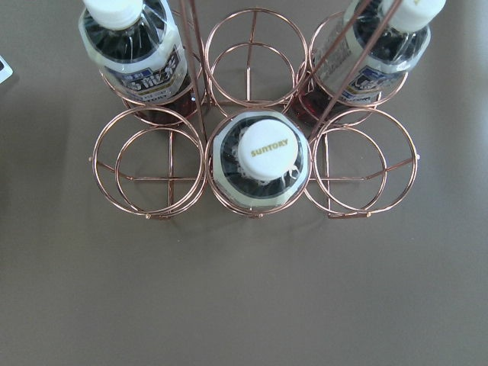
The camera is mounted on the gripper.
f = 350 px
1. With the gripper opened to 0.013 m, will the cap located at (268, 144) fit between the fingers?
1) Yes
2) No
2)
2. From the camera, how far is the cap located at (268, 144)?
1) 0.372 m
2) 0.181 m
2)
